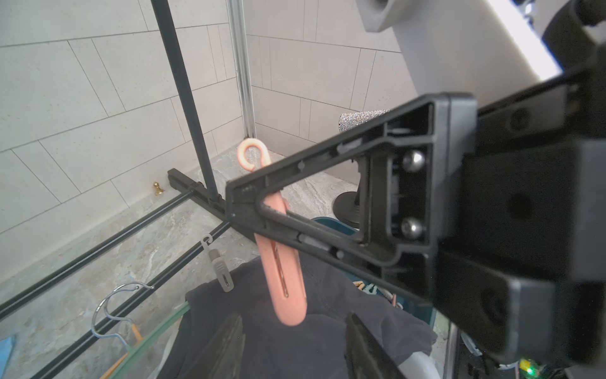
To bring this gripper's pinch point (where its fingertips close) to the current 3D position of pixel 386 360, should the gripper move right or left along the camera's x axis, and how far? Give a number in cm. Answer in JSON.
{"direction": "right", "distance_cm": 2.8}

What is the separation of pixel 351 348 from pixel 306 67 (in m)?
0.631

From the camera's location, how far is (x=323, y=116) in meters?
0.626

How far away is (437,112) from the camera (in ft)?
0.230

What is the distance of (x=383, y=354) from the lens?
0.069 meters

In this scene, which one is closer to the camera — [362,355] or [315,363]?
[362,355]

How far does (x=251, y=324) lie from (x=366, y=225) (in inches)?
8.18

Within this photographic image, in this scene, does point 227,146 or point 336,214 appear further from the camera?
point 227,146

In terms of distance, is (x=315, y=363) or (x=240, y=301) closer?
(x=315, y=363)

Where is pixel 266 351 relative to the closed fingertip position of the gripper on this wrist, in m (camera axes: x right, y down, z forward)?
(-0.029, 0.095, 0.121)

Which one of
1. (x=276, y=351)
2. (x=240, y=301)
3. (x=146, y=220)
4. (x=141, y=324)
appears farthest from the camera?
(x=146, y=220)

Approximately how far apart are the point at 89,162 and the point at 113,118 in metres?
0.102

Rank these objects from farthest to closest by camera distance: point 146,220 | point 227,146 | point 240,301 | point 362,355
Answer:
point 227,146, point 146,220, point 240,301, point 362,355

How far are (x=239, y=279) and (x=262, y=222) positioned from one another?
0.685 feet

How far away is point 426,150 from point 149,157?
2.113 ft

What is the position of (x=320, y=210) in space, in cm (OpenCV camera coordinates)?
(6.3, 2.9, 52.8)

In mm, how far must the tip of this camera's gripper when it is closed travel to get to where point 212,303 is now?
199

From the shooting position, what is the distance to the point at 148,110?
0.511m

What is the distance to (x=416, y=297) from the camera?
0.078 meters

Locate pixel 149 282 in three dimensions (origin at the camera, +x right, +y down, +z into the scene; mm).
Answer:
(-252, 135, 366)

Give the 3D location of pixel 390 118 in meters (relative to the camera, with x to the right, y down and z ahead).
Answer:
(0.035, -0.027, 0.077)

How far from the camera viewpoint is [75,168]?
44.0 cm

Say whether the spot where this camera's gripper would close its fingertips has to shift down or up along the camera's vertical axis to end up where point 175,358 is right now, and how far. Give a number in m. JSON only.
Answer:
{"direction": "down", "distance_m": 0.106}

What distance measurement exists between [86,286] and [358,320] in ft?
1.711

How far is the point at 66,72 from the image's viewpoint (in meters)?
0.382

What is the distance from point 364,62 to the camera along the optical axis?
49.8cm

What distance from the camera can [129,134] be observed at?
1.628 ft
